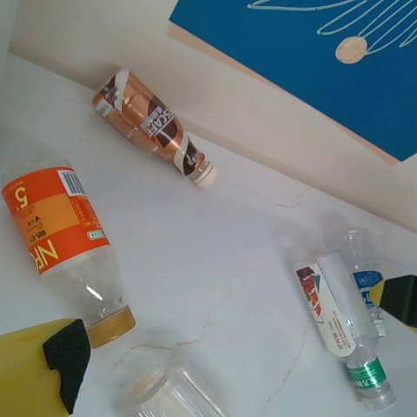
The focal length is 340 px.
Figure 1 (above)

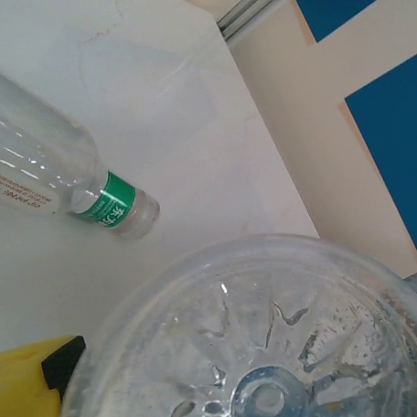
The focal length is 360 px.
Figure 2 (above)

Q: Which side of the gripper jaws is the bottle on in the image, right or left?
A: left
